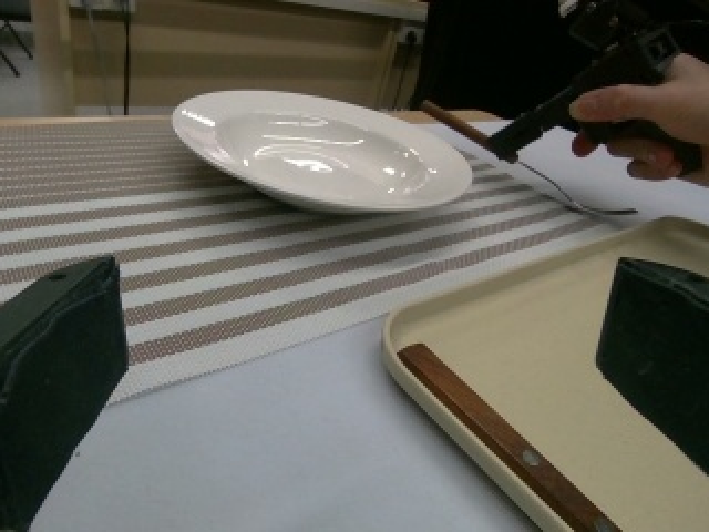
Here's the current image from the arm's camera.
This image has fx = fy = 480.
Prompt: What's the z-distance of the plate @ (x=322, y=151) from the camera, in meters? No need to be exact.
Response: 0.40 m

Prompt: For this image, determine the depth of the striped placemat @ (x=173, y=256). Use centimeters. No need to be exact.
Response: 24 cm

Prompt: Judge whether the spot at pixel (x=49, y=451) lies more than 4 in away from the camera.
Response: no

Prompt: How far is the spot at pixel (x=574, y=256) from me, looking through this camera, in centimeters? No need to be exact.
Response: 33 cm

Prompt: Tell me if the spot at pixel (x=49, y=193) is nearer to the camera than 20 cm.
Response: no

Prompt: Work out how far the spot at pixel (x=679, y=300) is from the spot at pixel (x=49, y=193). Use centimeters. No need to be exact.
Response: 30 cm

